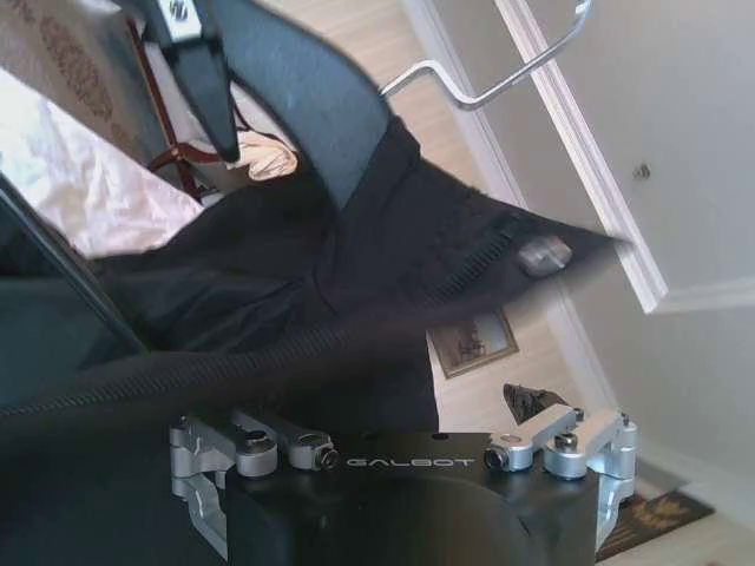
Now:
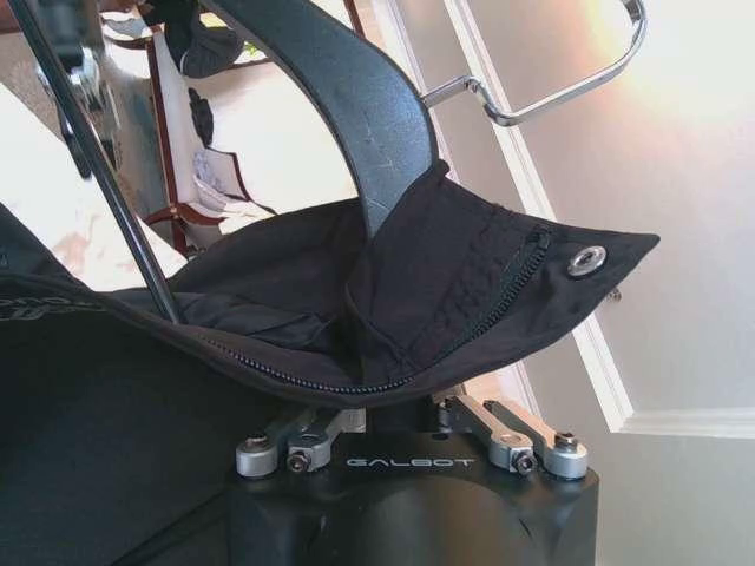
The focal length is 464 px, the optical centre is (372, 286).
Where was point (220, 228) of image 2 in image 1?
[224, 164]
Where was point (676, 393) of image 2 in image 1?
[713, 266]
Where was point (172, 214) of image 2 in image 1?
[174, 156]
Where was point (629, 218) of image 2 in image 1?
[656, 85]
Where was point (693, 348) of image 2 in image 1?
[730, 217]
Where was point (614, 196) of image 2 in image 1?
[637, 62]
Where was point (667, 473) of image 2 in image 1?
[704, 347]
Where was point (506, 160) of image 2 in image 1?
[515, 41]
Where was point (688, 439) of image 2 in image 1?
[726, 311]
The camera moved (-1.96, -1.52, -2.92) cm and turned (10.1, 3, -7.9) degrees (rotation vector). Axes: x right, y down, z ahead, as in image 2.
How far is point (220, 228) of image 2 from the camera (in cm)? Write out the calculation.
Same point in image 1: (224, 164)
Lens distortion: small
Without the rotation = (224, 164) rotated by (-10.1, -3, 7.9) degrees = (215, 227)
Parallax in x = 215 - 220 = -5 px, too small to triangulate
Estimated depth: about 303.2 cm
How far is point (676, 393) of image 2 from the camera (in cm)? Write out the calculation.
Same point in image 1: (713, 266)
Lens distortion: small
Without the rotation = (713, 266) rotated by (-10.1, -3, 7.9) degrees = (676, 392)
Parallax in y = 392 - 393 = -1 px, too small to triangulate
Estimated depth: about 227.9 cm
